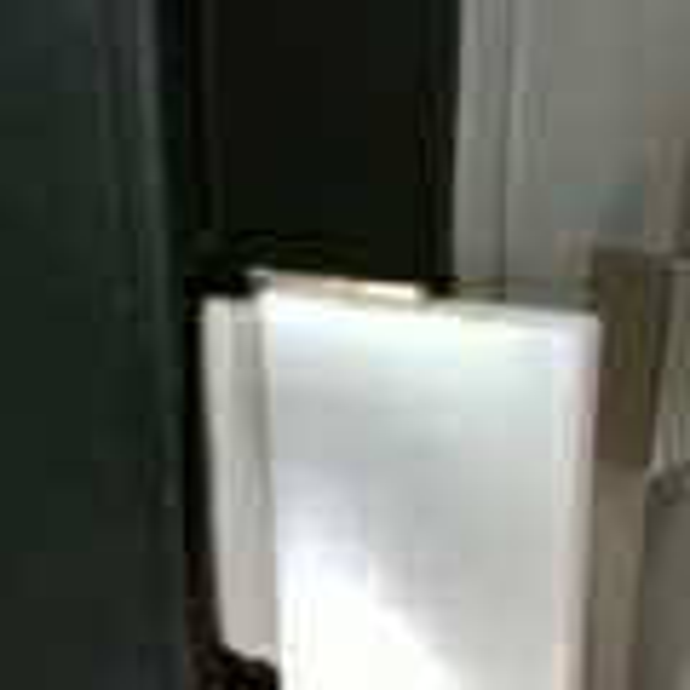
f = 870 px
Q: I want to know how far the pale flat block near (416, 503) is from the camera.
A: Looks like 7.7 centimeters.
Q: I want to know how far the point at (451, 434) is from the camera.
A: Looks like 7.4 centimeters.
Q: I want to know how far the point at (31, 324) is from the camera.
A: Looks like 10.4 centimeters.
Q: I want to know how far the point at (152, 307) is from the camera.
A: Looks like 8.9 centimeters.
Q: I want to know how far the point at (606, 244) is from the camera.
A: Looks like 14.4 centimeters.
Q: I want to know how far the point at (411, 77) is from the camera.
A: Looks like 10.5 centimeters.
